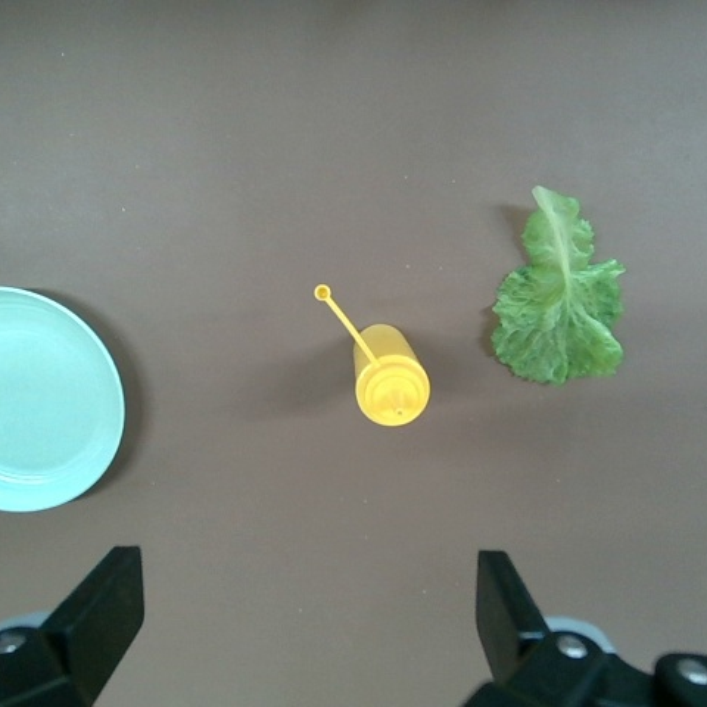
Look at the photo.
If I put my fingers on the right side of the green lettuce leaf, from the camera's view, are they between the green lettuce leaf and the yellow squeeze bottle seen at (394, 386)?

no

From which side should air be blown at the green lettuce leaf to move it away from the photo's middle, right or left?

left

